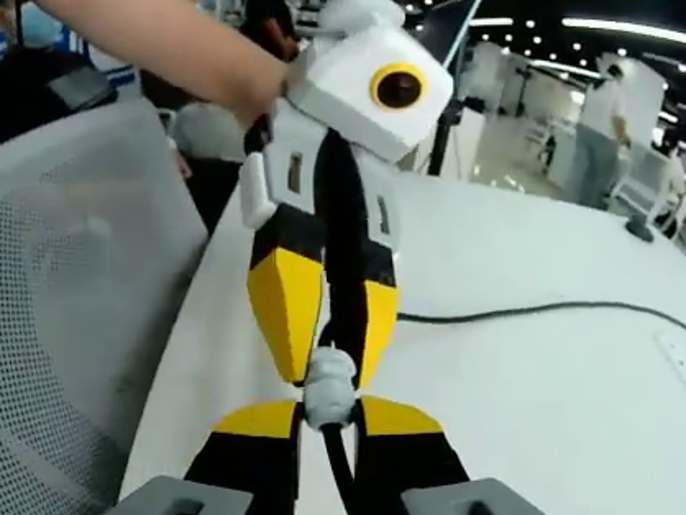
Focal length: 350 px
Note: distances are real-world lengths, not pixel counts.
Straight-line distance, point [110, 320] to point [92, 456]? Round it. approximately 4 in
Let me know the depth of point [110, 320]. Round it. approximately 8 in
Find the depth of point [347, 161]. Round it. approximately 7 in
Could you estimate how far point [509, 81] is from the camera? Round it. approximately 196 in
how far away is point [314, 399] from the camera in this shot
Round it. approximately 4 in
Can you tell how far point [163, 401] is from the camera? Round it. approximately 8 in
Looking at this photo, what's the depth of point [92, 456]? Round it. approximately 6 in
